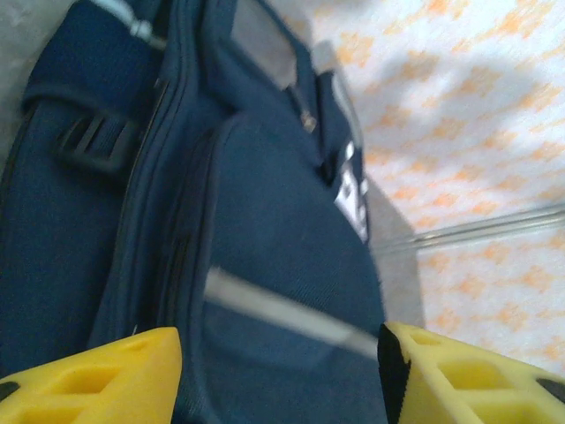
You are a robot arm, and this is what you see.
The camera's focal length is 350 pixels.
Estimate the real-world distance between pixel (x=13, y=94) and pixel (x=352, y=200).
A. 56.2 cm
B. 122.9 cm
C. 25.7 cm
C. 25.7 cm
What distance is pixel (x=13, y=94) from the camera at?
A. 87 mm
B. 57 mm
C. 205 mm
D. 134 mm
C. 205 mm
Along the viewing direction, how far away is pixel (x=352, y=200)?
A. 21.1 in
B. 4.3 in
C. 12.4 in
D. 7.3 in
C. 12.4 in
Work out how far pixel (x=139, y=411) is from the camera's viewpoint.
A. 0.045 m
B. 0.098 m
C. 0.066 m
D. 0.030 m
C. 0.066 m
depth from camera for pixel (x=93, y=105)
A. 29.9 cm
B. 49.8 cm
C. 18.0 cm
C. 18.0 cm
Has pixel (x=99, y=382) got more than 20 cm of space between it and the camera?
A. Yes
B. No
B. No
